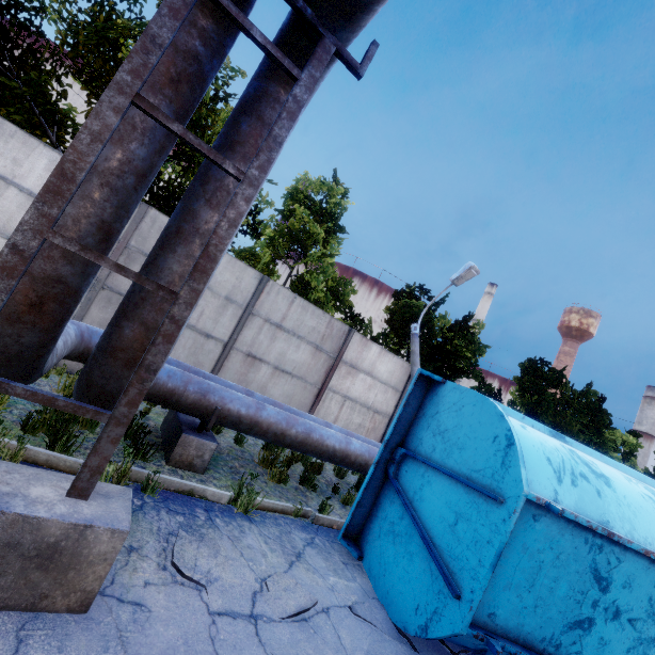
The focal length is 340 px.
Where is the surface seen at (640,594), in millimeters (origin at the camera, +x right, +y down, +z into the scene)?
(3018, 2577, 3283)

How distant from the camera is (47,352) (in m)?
2.90

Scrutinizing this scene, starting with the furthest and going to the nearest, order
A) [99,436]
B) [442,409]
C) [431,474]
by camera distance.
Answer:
[442,409]
[431,474]
[99,436]

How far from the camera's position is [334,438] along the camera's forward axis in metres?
6.38

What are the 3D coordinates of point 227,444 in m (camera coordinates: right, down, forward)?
(-2.10, 2.48, 7.20)

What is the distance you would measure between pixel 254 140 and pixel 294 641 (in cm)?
449

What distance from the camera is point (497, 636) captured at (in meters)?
3.16

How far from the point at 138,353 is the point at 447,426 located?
369cm

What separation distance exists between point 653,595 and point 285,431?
468cm

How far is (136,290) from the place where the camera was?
2.98 meters

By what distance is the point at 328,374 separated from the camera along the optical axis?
950 cm

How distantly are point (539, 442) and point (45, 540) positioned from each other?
174 inches

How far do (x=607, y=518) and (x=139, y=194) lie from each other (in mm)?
5339

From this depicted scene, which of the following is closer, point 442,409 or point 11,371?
point 11,371

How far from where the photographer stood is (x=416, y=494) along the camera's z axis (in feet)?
14.3

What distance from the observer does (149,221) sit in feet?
23.1

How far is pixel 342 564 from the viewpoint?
15.0 feet

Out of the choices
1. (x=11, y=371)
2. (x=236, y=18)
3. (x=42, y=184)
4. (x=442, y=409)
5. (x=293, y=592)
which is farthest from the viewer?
(x=42, y=184)

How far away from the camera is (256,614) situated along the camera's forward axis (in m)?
3.01

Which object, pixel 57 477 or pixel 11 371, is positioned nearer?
pixel 57 477

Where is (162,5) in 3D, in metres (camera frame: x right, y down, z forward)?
(-1.14, -2.22, 2.37)

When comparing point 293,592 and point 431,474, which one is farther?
point 431,474

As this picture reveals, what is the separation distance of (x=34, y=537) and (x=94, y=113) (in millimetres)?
2724
